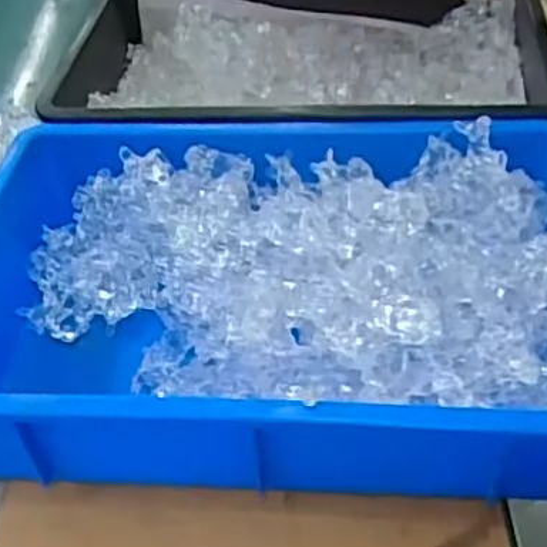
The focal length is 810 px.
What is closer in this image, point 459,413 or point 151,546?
point 459,413

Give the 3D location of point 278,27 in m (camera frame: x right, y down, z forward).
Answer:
(0.005, -0.250, 0.830)

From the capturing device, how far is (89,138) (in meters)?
0.621

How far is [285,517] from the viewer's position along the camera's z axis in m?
0.471

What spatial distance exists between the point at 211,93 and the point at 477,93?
0.840ft

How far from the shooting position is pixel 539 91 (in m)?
0.713

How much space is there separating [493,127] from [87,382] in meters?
0.341

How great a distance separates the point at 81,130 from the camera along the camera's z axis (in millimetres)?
625

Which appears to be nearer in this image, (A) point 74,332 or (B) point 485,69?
(A) point 74,332

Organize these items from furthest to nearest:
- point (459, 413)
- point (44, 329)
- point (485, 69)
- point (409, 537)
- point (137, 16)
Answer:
point (137, 16) > point (485, 69) > point (44, 329) > point (409, 537) > point (459, 413)

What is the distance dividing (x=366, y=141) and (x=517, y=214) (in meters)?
0.127

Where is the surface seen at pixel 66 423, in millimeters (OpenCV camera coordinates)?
(-110, 79, 427)

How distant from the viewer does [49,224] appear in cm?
60.8

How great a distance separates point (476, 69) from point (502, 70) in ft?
0.079

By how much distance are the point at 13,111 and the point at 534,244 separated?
1.703 ft

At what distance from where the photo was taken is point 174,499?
0.485 meters

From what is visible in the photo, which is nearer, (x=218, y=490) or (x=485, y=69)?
(x=218, y=490)

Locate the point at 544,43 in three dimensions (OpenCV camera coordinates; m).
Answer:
(0.246, -0.208, 0.733)

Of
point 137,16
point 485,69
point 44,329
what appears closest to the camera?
point 44,329

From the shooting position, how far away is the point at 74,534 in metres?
0.475

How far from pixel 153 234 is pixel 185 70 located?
1.004 feet

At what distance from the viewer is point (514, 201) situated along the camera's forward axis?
1.737 feet

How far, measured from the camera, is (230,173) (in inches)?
23.74
